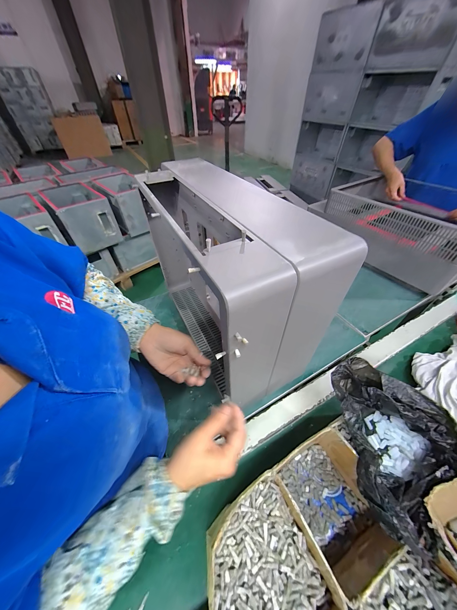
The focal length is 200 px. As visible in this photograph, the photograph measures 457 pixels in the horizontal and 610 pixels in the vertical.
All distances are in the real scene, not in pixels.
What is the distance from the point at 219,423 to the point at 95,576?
0.18 meters

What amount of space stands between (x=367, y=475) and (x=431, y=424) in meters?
0.13

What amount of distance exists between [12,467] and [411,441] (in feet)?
1.57

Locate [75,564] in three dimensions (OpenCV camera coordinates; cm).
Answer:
(-15.5, 26.3, 20.7)

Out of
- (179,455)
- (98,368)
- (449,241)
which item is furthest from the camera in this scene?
(449,241)

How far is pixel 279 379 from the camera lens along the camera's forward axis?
43.7 centimetres

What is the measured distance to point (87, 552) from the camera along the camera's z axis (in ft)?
0.70

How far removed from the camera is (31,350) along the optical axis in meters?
0.16

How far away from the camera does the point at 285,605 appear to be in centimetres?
24.4

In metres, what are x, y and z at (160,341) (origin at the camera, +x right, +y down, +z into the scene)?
(-0.108, 0.057, 0.323)

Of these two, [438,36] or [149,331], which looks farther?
[438,36]

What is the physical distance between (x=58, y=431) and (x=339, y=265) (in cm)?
33.0

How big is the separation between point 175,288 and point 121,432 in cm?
56.4

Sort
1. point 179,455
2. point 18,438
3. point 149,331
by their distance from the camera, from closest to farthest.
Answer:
point 18,438, point 179,455, point 149,331

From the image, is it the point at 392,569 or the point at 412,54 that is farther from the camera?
the point at 412,54

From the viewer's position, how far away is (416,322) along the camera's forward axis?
0.61 metres

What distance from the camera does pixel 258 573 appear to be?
25.7 centimetres

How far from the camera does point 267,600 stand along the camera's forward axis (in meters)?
0.24

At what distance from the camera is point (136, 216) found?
4.808 ft

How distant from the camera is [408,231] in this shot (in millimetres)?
637

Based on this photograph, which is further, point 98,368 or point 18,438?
point 98,368

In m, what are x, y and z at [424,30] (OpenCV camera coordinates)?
(1.109, -1.553, 1.157)

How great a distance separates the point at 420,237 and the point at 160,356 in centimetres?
80.6
